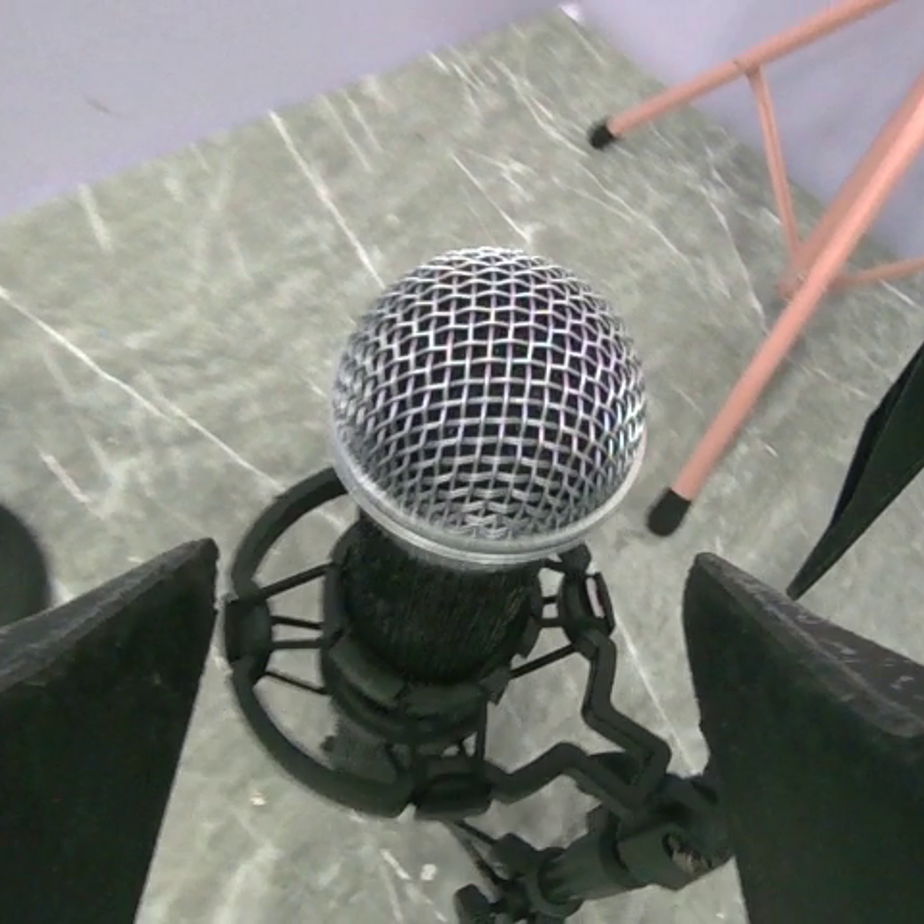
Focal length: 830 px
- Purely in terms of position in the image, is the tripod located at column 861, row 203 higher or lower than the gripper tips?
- Higher
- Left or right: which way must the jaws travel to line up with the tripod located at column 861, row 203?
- Right
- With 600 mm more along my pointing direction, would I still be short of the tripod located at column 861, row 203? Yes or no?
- No
